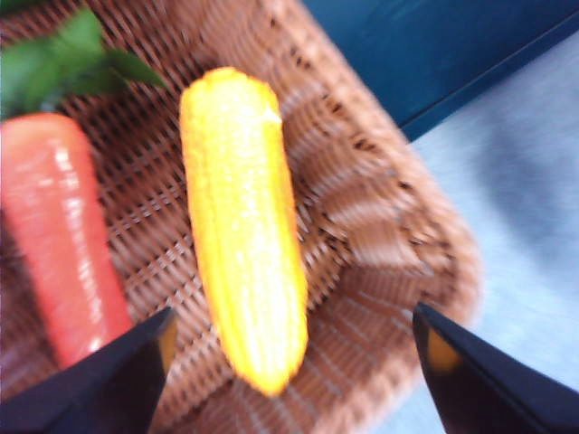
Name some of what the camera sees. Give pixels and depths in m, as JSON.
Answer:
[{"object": "corn", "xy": [242, 226], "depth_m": 0.163}]

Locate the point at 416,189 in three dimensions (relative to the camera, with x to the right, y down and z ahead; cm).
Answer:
(4.9, -1.2, 16.9)

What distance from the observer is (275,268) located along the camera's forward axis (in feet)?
0.549

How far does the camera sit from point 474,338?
9.8cm

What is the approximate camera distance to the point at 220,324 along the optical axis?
16.9cm

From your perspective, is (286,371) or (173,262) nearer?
(286,371)

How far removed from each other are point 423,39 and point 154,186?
0.573ft

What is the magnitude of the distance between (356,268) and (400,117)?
9.3 centimetres

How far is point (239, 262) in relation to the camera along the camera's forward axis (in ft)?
0.536

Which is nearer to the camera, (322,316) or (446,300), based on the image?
(446,300)

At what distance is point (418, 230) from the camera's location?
178mm

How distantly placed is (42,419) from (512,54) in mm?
285

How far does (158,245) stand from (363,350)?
0.351ft

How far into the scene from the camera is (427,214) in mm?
171

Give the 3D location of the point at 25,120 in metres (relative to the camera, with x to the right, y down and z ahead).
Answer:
(-0.102, -0.037, 0.156)

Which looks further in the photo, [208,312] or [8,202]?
[208,312]

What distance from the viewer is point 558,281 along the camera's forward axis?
250 millimetres

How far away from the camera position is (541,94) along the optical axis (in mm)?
255
